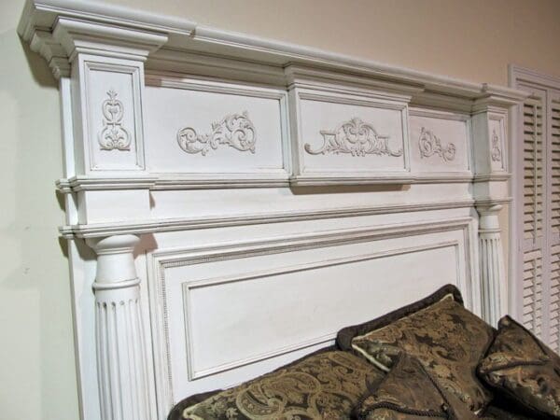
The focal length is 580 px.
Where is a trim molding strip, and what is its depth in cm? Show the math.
Pixel: (249, 219)
Edge pixels: (62, 233), (473, 203)
Size in pixels = √((473 - 62)² + (233 - 203)²) = 412 px
Actual size ≈ 157.8 cm
Distance from the camera = focal length · actual size / size in pixels = 580 · 157.8 / 412 = 222.1 cm
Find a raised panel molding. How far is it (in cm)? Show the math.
Pixel: (280, 248)
Edge pixels: (151, 315), (473, 229)
Size in pixels = √((473 - 151)² + (315 - 229)²) = 333 px
Actual size ≈ 137.6 cm
Distance from the camera = focal length · actual size / size in pixels = 580 · 137.6 / 333 = 239.7 cm
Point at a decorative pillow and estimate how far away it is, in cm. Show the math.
Pixel: (437, 347)
Edge pixels: (355, 338), (480, 358)
Size in pixels = √((480 - 355)² + (358 - 338)²) = 127 px
Actual size ≈ 55.7 cm
Distance from the camera = focal length · actual size / size in pixels = 580 · 55.7 / 127 = 254.4 cm
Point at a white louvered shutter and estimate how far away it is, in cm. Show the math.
Pixel: (533, 212)
Edge pixels: (533, 329), (535, 94)
Size in pixels = √((535 - 533)² + (329 - 94)²) = 235 px
Actual size ≈ 156.1 cm
Distance from the camera = focal length · actual size / size in pixels = 580 · 156.1 / 235 = 385.3 cm
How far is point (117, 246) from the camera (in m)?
1.992
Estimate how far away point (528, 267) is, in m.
3.838
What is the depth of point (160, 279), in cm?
218.2
